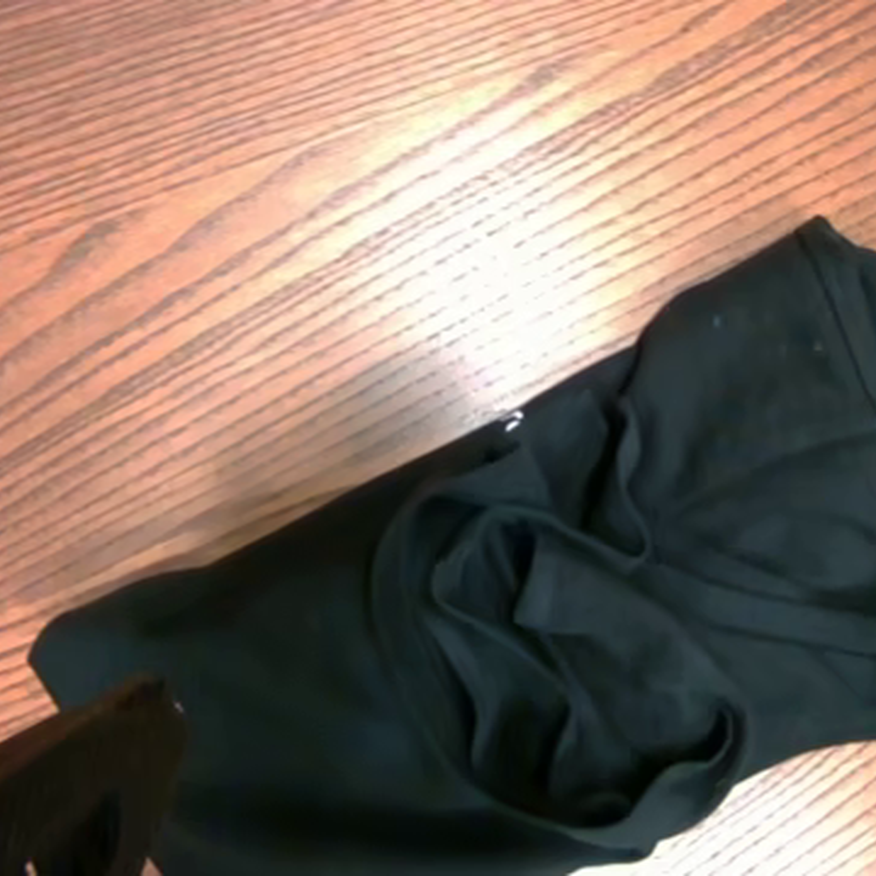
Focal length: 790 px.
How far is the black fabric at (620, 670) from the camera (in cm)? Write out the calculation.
Physical span ≈ 15.9 cm
Edges: (492, 426), (698, 818)
Apparent span = √((698 - 492)² + (818 - 426)²) = 443 px
Distance from the camera = focal length × physical span / apparent span = 790 × 15.9 / 443 = 28.4 cm
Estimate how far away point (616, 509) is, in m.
0.292
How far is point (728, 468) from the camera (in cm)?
29.2
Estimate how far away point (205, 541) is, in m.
0.298
